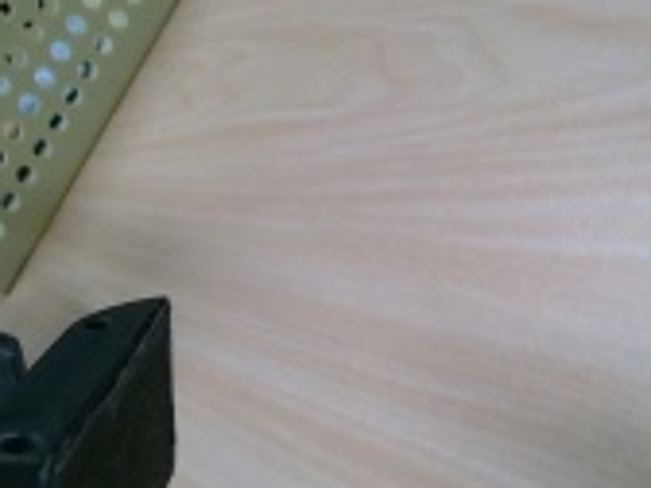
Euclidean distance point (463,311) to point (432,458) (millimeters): 34
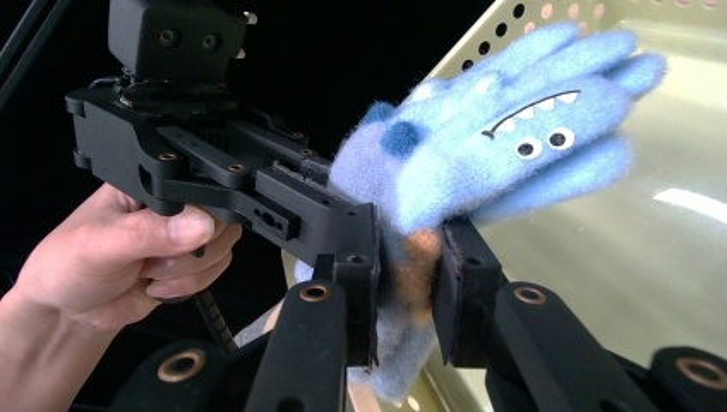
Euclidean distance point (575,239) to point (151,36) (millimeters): 237
